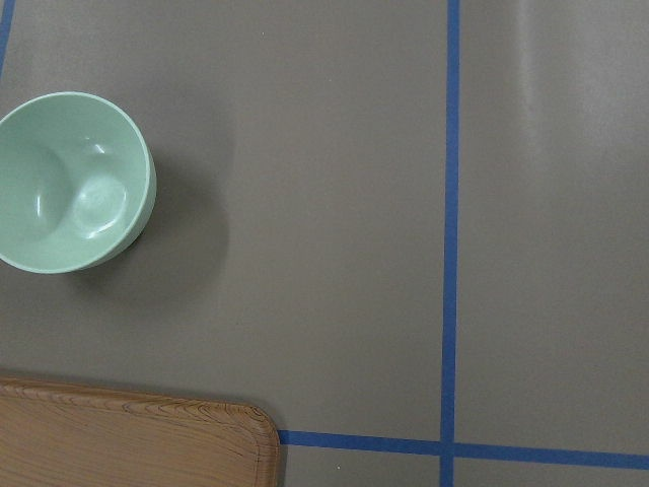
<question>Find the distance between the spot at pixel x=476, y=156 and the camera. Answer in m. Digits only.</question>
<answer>0.384</answer>
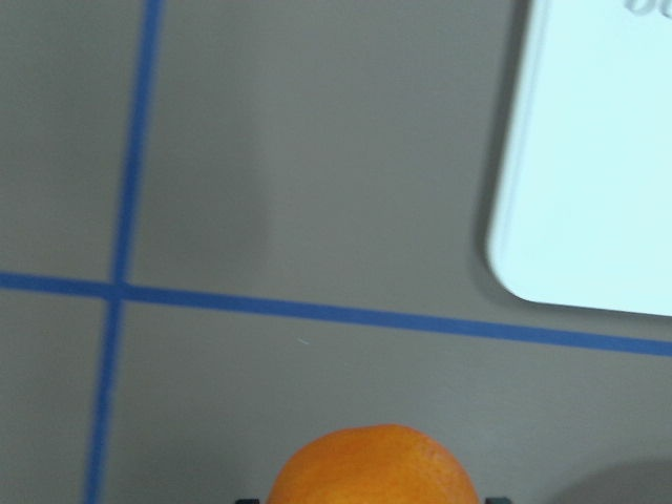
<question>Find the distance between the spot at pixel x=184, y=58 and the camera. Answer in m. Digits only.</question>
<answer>0.284</answer>
